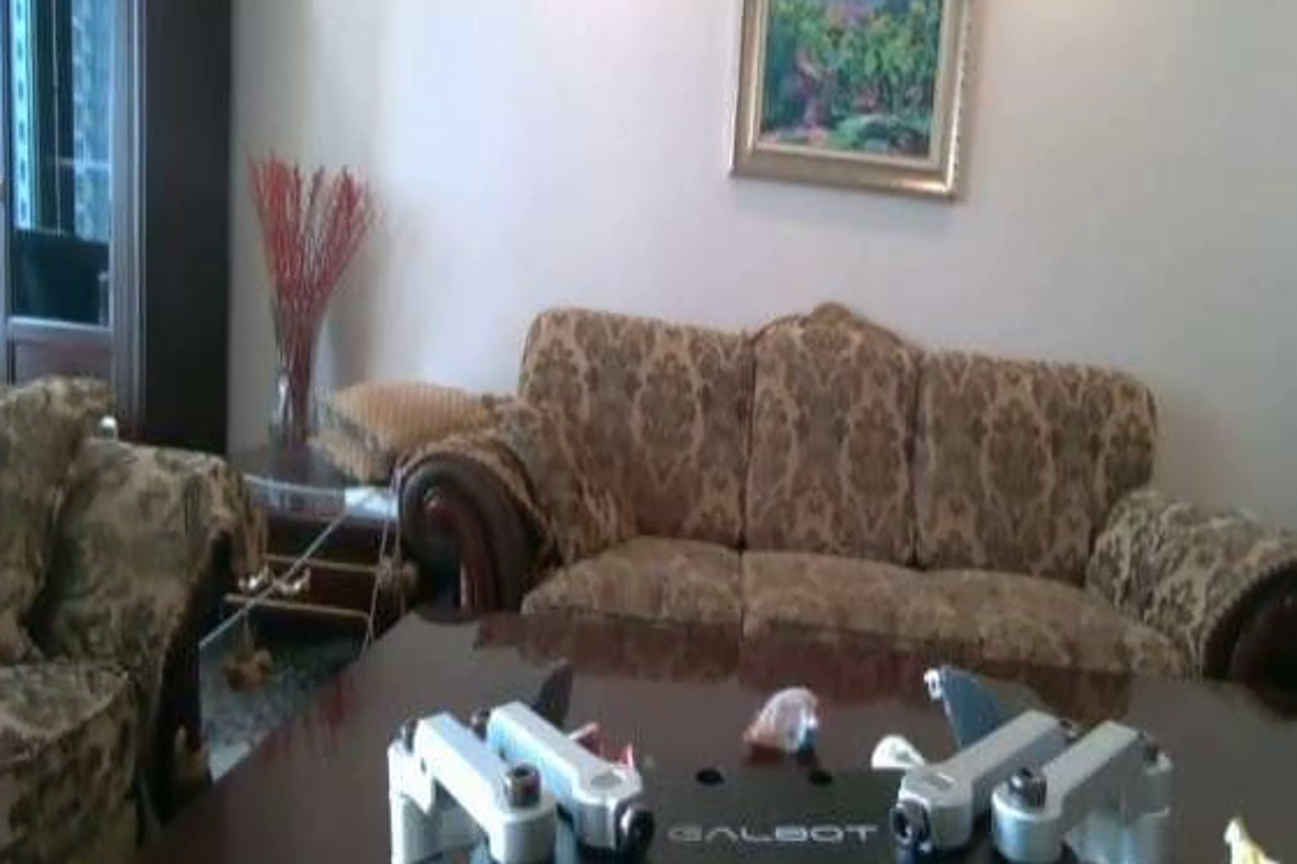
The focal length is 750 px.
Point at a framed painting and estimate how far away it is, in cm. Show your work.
Location: (853, 56)
Edge pixels: (742, 51), (966, 68)
Size in the image = √((966 − 742)² + (68 − 51)²) = 225 px
Actual size ≈ 78.8 cm
Distance from the camera = focal length × actual size ÷ size in the image = 750 × 78.8 ÷ 225 = 262.7 cm
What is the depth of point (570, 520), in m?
1.972
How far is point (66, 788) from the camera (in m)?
1.053
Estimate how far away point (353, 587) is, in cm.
193.1
